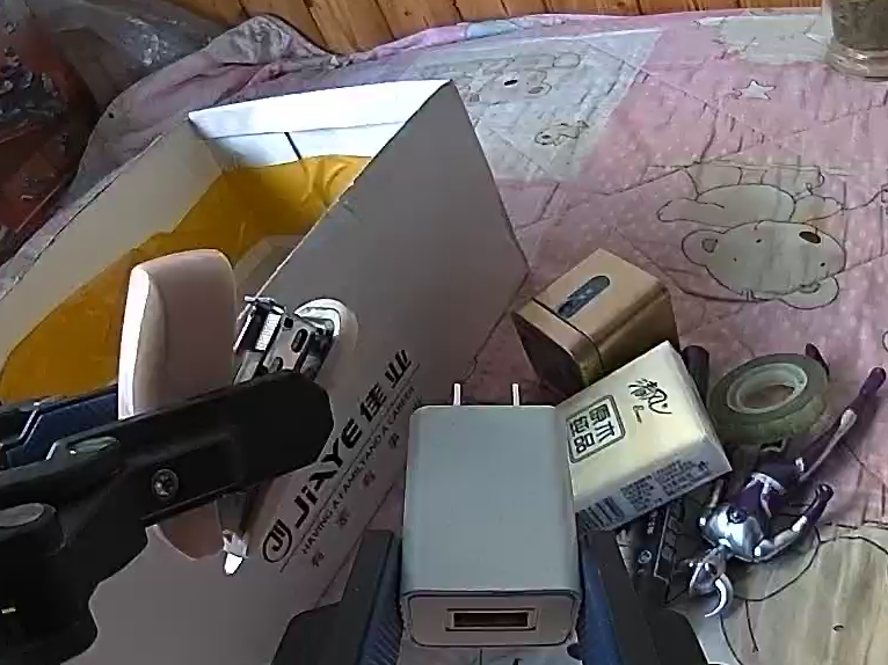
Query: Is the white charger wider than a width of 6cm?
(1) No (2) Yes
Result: (1) No
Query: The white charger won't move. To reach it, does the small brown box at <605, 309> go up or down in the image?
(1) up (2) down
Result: (2) down
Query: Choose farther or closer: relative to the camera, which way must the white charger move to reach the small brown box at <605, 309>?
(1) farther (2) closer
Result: (1) farther
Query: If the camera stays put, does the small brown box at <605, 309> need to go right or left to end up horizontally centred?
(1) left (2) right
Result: (1) left
